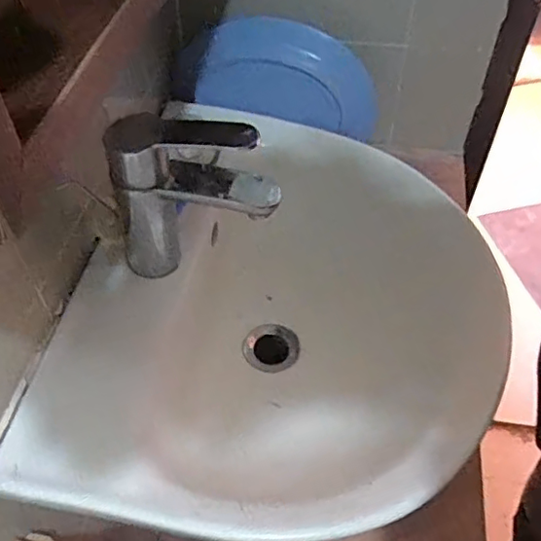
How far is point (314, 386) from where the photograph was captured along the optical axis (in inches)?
23.50

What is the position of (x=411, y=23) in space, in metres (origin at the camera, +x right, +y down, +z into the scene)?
(0.160, -0.283, 0.665)

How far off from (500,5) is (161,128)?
440mm

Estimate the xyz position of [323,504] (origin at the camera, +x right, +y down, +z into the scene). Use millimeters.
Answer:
(39, 176, 439)

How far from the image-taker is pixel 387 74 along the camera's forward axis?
27.81 inches

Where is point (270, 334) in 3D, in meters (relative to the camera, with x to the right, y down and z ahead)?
(-0.002, 0.071, 0.652)

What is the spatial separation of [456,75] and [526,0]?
10.3 cm

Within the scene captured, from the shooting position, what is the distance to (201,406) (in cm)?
57.5

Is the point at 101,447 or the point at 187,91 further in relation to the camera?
the point at 187,91

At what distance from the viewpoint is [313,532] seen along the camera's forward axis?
412mm

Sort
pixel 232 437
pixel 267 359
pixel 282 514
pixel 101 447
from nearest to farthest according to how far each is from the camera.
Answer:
1. pixel 282 514
2. pixel 101 447
3. pixel 232 437
4. pixel 267 359

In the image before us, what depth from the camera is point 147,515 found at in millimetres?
403

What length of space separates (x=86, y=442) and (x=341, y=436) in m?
0.225

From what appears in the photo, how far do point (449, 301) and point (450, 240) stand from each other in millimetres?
67

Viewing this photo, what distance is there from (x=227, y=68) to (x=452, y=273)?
341 mm

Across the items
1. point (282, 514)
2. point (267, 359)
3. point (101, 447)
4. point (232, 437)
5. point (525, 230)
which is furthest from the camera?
point (525, 230)

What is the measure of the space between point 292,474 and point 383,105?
0.468 metres

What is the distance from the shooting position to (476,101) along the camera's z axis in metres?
0.729

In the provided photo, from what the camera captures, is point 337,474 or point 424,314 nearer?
point 337,474

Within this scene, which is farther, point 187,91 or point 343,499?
point 187,91

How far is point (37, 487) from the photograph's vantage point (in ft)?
1.337

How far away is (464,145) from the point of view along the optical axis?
2.518ft

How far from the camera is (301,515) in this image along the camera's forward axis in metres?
0.426
